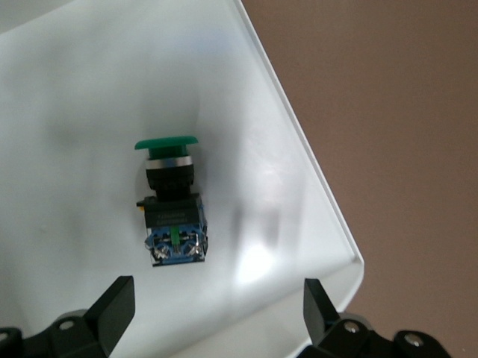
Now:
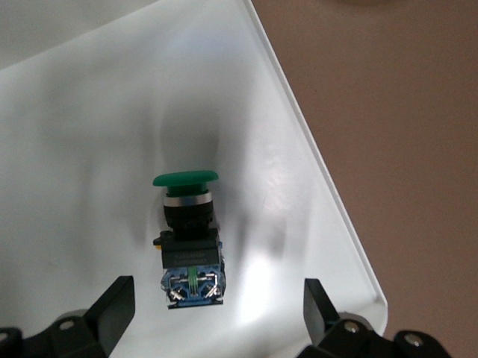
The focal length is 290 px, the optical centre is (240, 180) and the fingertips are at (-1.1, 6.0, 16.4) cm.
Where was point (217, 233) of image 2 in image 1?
[199, 196]
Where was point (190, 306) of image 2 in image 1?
[174, 263]
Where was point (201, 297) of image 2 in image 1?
[183, 256]
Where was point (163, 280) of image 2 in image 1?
[147, 239]
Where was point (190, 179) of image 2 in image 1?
[170, 141]
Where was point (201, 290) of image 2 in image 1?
[183, 249]
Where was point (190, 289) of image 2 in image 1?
[173, 247]
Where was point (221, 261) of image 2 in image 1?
[203, 223]
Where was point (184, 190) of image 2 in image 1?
[165, 153]
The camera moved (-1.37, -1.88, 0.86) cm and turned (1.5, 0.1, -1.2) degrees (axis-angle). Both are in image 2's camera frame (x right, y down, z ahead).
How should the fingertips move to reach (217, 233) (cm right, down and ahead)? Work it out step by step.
In image 1: (199, 196)
Lens distortion: small
With the camera's turn undone = (199, 196) rotated by (-1.5, -0.1, 1.2) degrees = (198, 203)
Parallax in y = 203 - 233 = -30 px
Pixels from centre = 203 - 180 = 23 px
Depth = (focal length * move down - pixels from centre * move ahead) / parallax = (290 * (-1.88) - 23 * 0.86) / (-30) = (-545.2 - 19.78) / (-30) = -564.98 / (-30) = 18.8 cm
Right of the camera = (x - centre x) * depth / focal length = (217 - 240) * 18.8 / 290 = -1.5 cm
Down from the camera = (y - centre y) * depth / focal length = (233 - 180) * 18.8 / 290 = 3.4 cm
From the fingertips = (right, down, depth) - fingertips = (-1.5, 3.4, 18.8) - (-1.1, 6.0, 16.4) = (-0.4, -2.6, 2.4) cm
Between the fingers? no
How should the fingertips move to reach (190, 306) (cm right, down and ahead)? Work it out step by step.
In image 1: (174, 263)
Lens distortion: small
With the camera's turn undone = (174, 263) rotated by (-1.5, -0.1, 1.2) degrees = (171, 270)
Parallax in y = 270 - 306 = -36 px
Pixels from centre = 270 - 180 = 90 px
Depth = (focal length * move down - pixels from centre * move ahead) / parallax = (290 * (-1.88) - 90 * 0.86) / (-36) = (-545.2 - 77.4) / (-36) = -622.6 / (-36) = 17.3 cm
Right of the camera = (x - centre x) * depth / focal length = (190 - 240) * 17.3 / 290 = -3.0 cm
Down from the camera = (y - centre y) * depth / focal length = (306 - 180) * 17.3 / 290 = 7.5 cm
From the fingertips = (right, down, depth) - fingertips = (-3.0, 7.5, 17.3) - (-1.1, 6.0, 16.4) = (-1.9, 1.5, 0.9) cm
Between the fingers? maybe
